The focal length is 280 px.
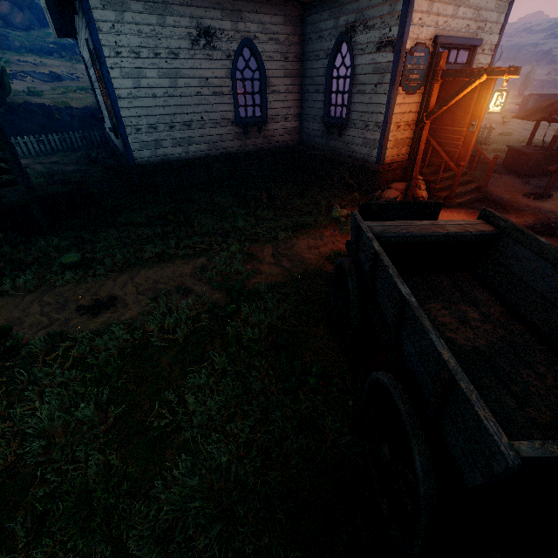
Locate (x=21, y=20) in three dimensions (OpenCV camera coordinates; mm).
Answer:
(-28612, -28709, 30984)

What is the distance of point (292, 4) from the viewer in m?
8.35

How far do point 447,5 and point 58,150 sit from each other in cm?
1831

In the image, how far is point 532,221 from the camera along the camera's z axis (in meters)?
6.98

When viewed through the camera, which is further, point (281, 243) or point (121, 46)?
point (121, 46)

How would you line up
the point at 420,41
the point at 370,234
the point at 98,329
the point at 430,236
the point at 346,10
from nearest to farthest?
the point at 370,234, the point at 430,236, the point at 98,329, the point at 420,41, the point at 346,10

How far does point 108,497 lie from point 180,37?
974cm

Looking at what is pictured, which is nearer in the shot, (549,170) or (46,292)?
(46,292)

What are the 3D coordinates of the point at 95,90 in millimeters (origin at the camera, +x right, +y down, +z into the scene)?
(-8187, -8420, 12445)

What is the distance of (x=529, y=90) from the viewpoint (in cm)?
4900

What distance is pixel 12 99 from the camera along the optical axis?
16.0 m

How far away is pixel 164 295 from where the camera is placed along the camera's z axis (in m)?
4.68

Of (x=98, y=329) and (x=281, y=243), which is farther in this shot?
(x=281, y=243)

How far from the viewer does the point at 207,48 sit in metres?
7.81

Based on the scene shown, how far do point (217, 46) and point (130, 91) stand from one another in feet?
9.12

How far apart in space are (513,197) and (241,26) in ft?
30.9

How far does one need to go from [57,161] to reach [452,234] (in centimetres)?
1697

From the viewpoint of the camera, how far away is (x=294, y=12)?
27.8 feet

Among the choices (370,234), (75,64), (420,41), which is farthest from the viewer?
(75,64)

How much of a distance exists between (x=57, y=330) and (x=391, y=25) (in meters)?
9.09

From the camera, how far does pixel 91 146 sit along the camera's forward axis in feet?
52.7

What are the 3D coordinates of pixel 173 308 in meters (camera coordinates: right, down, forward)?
(-1.58, 0.44, 4.21)

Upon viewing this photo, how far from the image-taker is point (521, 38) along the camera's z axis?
64.3 meters
